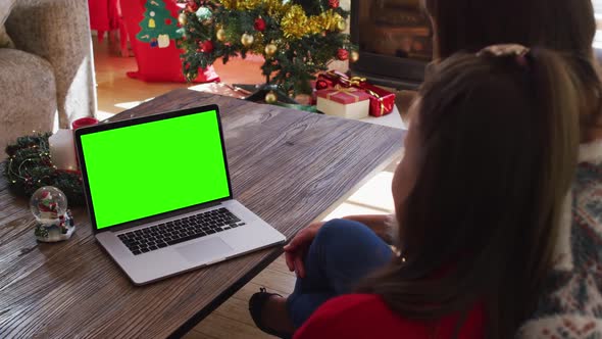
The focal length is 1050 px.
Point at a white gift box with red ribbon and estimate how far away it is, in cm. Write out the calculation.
Position in the image: (344, 102)
Edges: (317, 99), (369, 105)
Span in the image = sqrt((369 - 317)**2 + (105 - 99)**2) = 52 px
Actual span ~ 19.9 cm
Depth = focal length * actual span / span in the image = 1050 * 19.9 / 52 = 401.8 cm
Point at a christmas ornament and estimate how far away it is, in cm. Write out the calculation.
Position in the image: (51, 214)
Edges: (44, 186), (58, 240)
Span in the image = sqrt((58 - 44)**2 + (240 - 186)**2) = 56 px
Actual span ~ 11.7 cm
Depth = focal length * actual span / span in the image = 1050 * 11.7 / 56 = 219.4 cm
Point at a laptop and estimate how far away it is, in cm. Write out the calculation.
Position in the image: (165, 195)
Edges: (82, 128), (241, 254)
Span in the image = sqrt((241 - 82)**2 + (254 - 128)**2) = 203 px
Actual span ~ 43.8 cm
Depth = focal length * actual span / span in the image = 1050 * 43.8 / 203 = 226.6 cm
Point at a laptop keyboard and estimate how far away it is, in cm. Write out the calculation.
Position in the image: (180, 231)
Edges: (123, 243), (239, 219)
Span in the image = sqrt((239 - 123)**2 + (243 - 219)**2) = 118 px
Actual span ~ 25.1 cm
Depth = focal length * actual span / span in the image = 1050 * 25.1 / 118 = 223.3 cm
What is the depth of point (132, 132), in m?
2.285
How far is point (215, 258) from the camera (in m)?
2.159
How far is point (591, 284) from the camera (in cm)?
183.5
